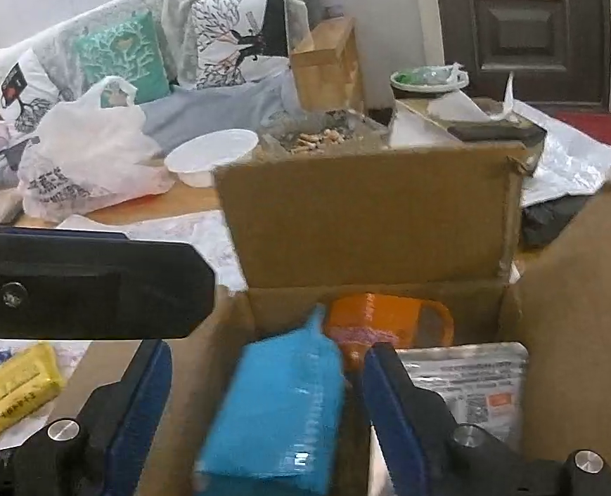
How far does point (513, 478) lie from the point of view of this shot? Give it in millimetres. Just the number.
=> 64
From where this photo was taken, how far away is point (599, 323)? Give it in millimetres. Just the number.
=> 131
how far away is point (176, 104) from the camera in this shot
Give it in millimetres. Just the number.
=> 1489
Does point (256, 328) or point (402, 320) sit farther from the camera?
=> point (256, 328)
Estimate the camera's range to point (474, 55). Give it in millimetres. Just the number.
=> 1772
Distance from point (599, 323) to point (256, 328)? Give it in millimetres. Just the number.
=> 171
